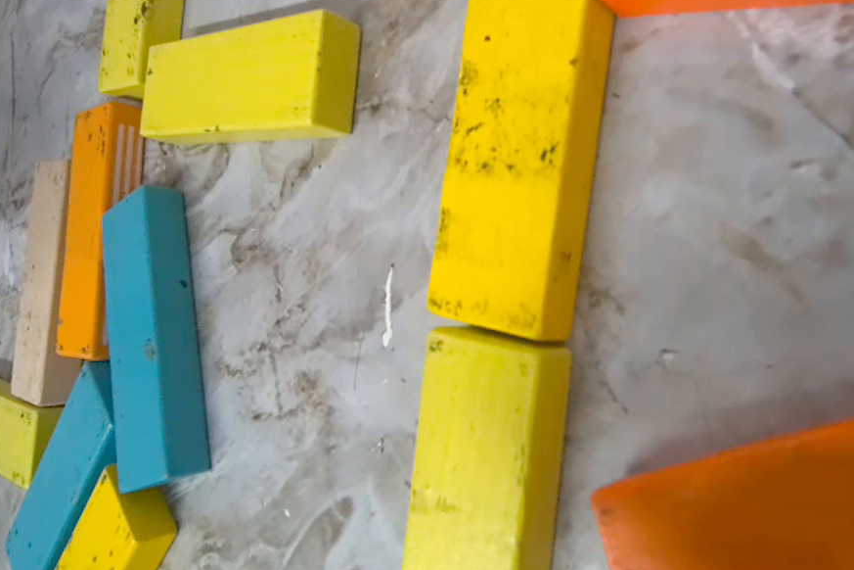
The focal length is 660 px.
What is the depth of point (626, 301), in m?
0.131
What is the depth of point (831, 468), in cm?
9.9
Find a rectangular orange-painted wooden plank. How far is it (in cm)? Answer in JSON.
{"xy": [106, 152], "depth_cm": 23.7}
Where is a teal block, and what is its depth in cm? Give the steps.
Location: (145, 225)
Endpoints: (137, 190), (165, 481)
Size in pixels = sqrt((165 - 137)**2 + (481 - 190)**2) = 292 px
Real size ~ 8.8 cm
Distance from the camera = focal length * real size / size in pixels = 660 * 8.8 / 292 = 19.9 cm
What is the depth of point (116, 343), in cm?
21.7
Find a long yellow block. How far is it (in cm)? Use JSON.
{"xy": [490, 429], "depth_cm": 13.0}
